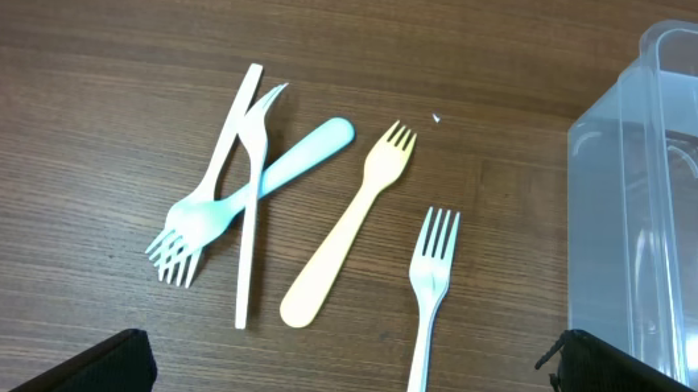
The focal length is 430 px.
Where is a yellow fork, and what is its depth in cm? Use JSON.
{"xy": [351, 236], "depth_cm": 28.3}
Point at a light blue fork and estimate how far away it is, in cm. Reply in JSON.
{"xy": [305, 152], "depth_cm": 29.4}
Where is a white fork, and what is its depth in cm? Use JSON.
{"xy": [426, 305], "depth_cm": 27.2}
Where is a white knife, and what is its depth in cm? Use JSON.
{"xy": [246, 271], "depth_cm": 26.6}
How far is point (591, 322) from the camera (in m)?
0.258
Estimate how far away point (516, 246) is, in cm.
29.3
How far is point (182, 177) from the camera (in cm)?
28.8
